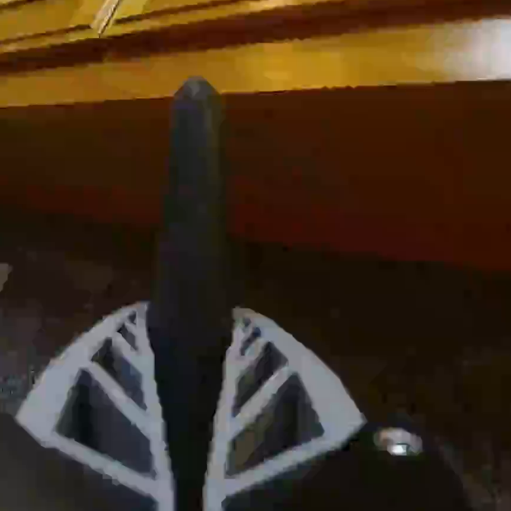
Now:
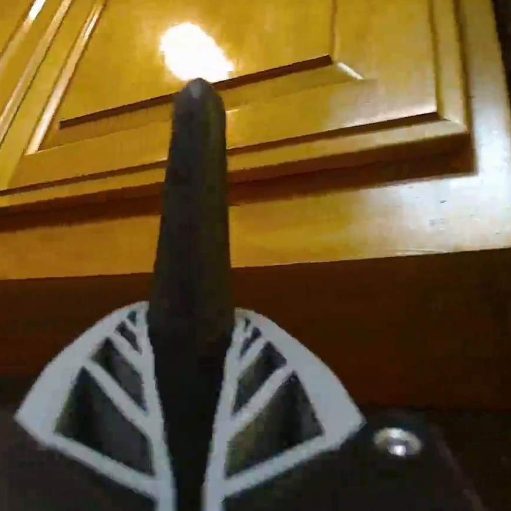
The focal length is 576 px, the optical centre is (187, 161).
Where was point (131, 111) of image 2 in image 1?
out of view
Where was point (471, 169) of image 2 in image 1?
out of view
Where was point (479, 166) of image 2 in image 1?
out of view
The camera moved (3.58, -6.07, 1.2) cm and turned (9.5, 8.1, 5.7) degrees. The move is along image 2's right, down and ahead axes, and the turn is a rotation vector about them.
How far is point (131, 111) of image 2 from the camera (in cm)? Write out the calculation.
Same point in image 1: out of view, so can't triangulate
Estimated depth: about 46.9 cm
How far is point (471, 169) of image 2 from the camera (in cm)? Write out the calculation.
Same point in image 1: out of view, so can't triangulate
Estimated depth: about 30.1 cm
